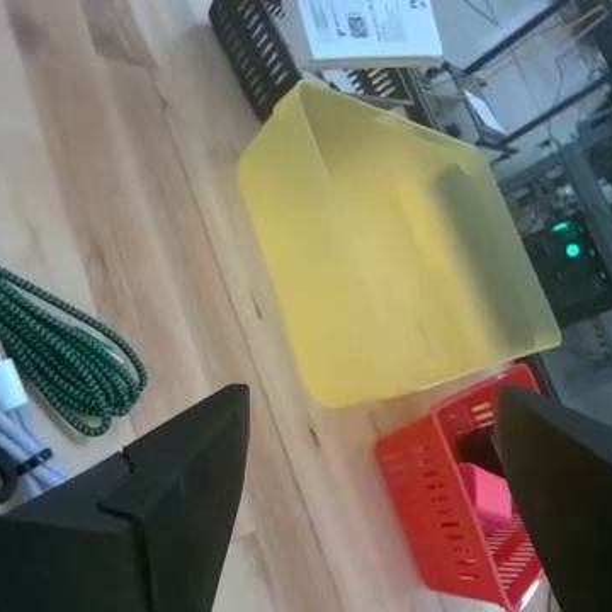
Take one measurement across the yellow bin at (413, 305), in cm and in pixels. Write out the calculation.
True span ≈ 21.4 cm
Edges: (347, 97), (439, 380)
Span in pixels = √((439 - 347)² + (380 - 97)²) = 298 px
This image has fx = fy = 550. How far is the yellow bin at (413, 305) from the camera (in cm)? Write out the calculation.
Depth = focal length × true span / span in pixels = 550 × 21.4 / 298 = 39.5 cm
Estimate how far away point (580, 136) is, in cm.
280.9
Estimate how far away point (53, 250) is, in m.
0.24
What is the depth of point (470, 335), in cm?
47.9
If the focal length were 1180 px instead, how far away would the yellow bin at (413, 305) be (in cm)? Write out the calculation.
Depth = focal length × true span / span in pixels = 1180 × 21.4 / 298 = 84.7 cm
